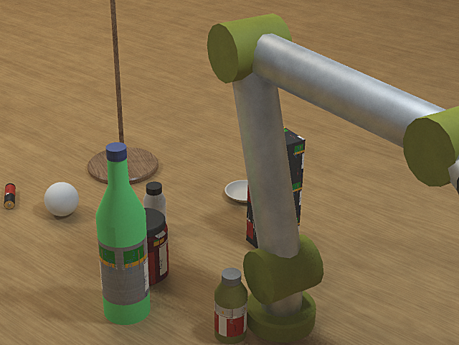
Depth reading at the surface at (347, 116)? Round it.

99 centimeters

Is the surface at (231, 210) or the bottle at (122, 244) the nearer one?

the bottle at (122, 244)

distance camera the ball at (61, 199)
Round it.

146 centimeters

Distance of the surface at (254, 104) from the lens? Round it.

109 centimeters

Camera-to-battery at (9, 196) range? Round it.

152 centimeters

